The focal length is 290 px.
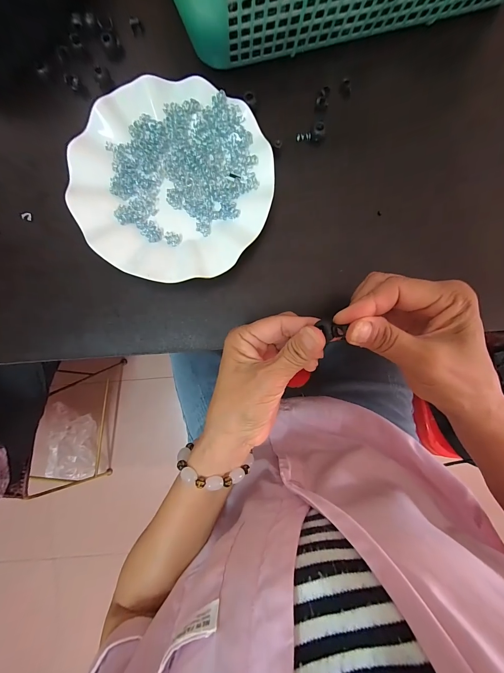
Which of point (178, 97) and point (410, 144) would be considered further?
point (410, 144)

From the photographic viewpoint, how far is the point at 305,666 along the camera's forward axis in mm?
149

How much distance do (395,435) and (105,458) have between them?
3.111 ft

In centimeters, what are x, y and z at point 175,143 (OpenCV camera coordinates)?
(-7.4, -18.6, 27.5)

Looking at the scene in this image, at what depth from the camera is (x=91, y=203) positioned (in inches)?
10.50

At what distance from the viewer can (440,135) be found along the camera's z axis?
29.8 centimetres

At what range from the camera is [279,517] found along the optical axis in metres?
0.219

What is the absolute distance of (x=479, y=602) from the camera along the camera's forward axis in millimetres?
154

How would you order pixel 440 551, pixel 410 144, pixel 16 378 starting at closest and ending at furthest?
pixel 440 551, pixel 410 144, pixel 16 378

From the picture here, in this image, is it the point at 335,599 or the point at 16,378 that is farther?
the point at 16,378

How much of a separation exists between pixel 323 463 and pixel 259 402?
13.8 cm

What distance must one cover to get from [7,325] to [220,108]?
294mm

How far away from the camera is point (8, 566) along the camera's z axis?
4.082 feet

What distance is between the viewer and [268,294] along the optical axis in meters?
0.291

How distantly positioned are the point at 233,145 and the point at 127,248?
13.9 centimetres

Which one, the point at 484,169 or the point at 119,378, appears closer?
the point at 484,169

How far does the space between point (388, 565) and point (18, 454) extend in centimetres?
75.3

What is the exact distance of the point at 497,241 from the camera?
0.284 metres

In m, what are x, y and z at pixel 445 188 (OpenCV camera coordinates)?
(0.196, -0.150, 0.291)

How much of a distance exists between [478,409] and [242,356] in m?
0.165

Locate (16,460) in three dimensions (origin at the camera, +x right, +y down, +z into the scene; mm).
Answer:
(-510, 270, 620)

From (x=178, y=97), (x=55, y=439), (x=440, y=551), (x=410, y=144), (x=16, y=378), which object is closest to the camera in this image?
(x=440, y=551)

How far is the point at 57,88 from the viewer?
11.26 inches
